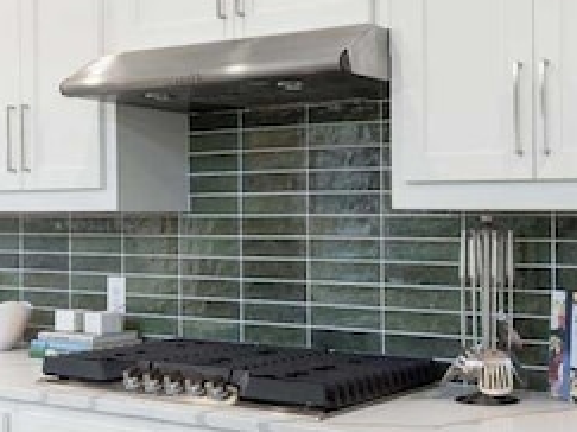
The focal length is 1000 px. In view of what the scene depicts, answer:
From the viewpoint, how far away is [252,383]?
7.49 ft

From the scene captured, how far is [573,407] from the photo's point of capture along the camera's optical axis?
2.21 meters

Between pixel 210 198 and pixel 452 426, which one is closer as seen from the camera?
pixel 452 426

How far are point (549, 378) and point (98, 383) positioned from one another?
1.13 metres

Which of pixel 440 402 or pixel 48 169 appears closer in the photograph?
pixel 440 402

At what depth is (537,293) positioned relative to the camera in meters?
2.41

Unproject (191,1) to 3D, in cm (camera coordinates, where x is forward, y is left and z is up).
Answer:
(265, 25, 56)

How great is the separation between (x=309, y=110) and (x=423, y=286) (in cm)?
61

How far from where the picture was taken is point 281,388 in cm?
223

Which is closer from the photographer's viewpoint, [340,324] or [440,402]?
[440,402]

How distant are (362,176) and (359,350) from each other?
0.47 m

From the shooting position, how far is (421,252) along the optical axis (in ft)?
8.53

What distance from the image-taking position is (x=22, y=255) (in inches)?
142

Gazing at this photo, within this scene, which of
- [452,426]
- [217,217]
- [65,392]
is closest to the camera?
[452,426]

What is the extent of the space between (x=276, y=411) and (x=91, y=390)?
583 mm

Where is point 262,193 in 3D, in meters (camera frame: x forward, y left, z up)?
(2.94, 0.07, 0.07)

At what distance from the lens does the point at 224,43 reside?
249 centimetres

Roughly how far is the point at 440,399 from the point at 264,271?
79 cm

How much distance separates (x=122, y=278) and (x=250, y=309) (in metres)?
0.54

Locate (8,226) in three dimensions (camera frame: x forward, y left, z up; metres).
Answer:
(3.65, 0.97, -0.04)

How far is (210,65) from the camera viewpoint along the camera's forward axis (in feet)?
8.00

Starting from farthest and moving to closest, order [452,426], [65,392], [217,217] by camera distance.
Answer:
[217,217]
[65,392]
[452,426]

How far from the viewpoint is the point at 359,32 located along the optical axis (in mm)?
2240
